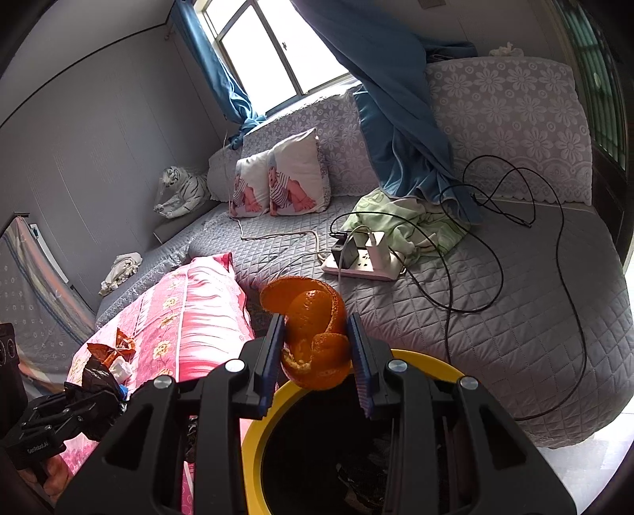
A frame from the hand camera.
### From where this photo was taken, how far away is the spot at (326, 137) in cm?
102.8 cm

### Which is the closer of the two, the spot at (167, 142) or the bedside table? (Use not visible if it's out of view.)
not visible

